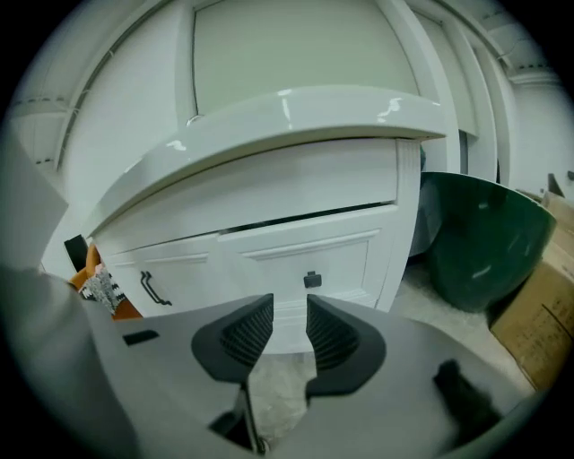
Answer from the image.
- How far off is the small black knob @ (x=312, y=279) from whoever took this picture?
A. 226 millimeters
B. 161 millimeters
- A
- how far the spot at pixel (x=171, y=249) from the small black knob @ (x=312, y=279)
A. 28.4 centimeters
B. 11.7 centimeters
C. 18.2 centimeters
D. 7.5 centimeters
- A
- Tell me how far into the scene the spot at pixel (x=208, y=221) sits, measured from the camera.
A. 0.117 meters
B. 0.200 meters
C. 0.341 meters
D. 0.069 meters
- B
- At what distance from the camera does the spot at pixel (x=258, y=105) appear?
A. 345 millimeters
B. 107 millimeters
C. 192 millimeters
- B
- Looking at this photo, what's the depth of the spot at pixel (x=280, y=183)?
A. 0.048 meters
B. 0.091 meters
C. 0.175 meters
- C
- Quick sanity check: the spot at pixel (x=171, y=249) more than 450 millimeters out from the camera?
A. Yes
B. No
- B
